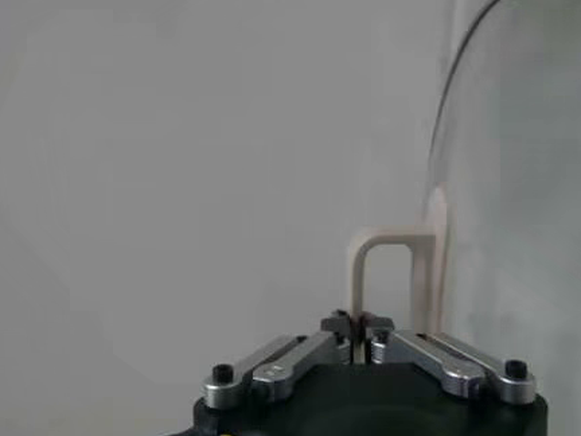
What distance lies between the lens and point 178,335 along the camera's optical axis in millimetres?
677

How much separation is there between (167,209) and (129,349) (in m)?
0.23

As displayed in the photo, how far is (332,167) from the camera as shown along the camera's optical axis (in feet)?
1.97

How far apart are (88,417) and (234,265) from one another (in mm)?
352

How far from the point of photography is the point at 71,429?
2.398 ft

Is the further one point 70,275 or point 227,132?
point 70,275

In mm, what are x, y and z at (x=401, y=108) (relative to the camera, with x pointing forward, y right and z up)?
(575, 148, 145)

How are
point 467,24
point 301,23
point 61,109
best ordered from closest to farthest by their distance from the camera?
point 467,24, point 301,23, point 61,109

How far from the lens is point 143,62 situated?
58.6 centimetres

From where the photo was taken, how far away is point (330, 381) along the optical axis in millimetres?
162

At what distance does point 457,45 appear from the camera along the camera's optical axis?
520 mm

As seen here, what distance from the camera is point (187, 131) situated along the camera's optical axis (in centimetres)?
60.3

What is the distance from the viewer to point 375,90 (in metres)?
0.57

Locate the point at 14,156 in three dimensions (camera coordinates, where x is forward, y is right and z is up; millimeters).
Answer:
(622, -367, 82)

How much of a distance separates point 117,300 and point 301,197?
0.31 meters

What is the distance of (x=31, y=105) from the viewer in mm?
606

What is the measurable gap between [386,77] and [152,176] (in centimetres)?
34.2

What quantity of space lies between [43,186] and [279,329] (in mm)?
381

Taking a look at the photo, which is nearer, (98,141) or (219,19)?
(219,19)

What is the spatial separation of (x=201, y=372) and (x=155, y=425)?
12.5 centimetres

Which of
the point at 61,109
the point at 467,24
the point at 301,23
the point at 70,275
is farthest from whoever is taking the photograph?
the point at 70,275

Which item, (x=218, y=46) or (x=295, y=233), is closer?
(x=218, y=46)

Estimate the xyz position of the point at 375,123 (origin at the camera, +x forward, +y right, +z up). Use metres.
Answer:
(0.582, 0.115, 0.126)
